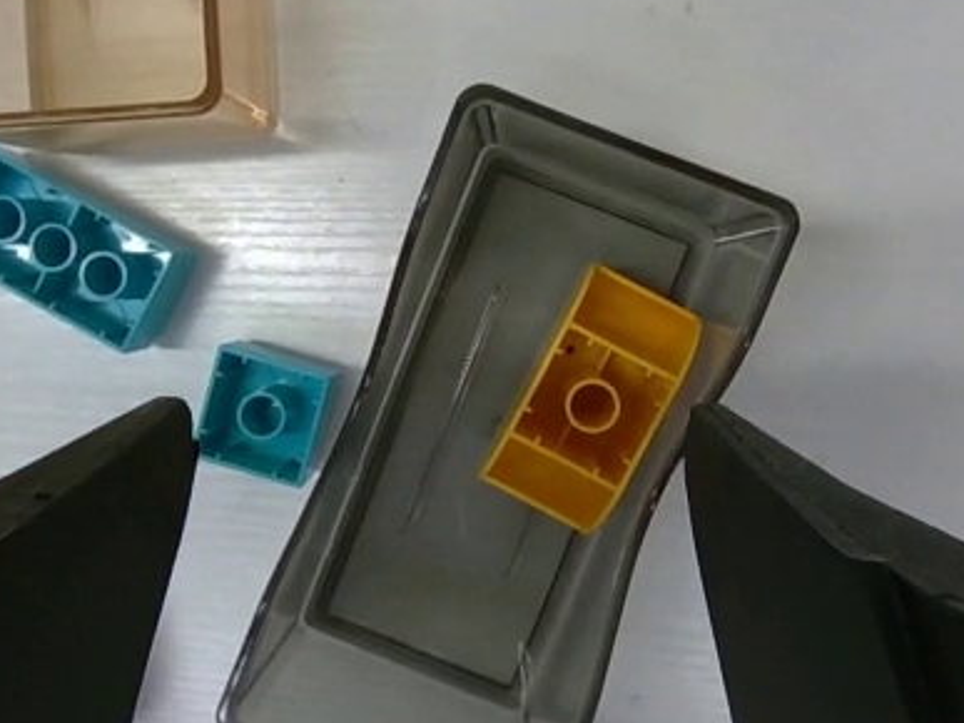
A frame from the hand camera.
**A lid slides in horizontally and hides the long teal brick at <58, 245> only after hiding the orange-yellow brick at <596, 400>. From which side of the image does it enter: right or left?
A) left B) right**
B

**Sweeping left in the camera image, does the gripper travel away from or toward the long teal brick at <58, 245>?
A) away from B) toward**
B

